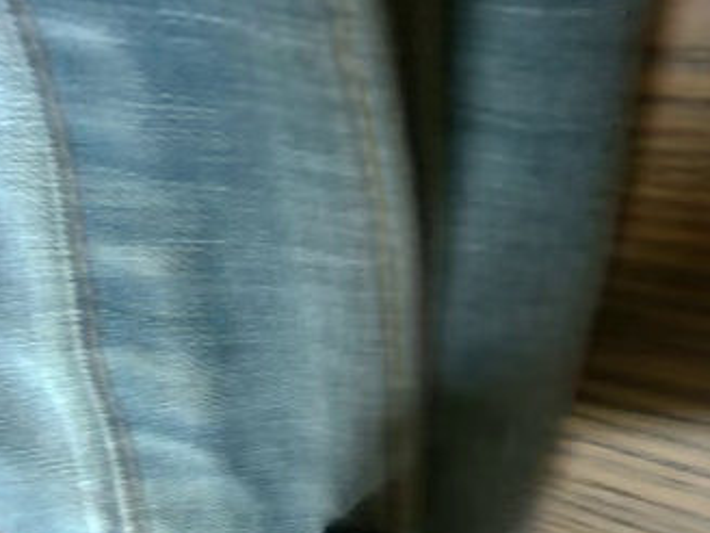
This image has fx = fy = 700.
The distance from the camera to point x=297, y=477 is 4.3 in.
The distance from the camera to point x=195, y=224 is 3.9 in.
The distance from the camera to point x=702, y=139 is 2.7 in.
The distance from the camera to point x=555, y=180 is 3.0 in.
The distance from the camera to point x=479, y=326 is 3.5 in.
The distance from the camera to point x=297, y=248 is 3.6 in.
